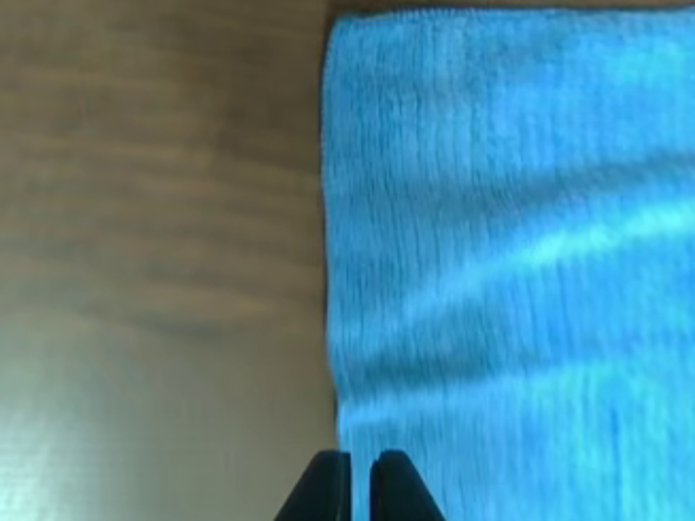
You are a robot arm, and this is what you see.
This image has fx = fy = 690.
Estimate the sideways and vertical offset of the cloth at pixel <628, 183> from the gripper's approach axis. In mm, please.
119 millimeters right and 38 millimeters down
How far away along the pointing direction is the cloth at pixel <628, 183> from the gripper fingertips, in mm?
roughly 210 millimeters
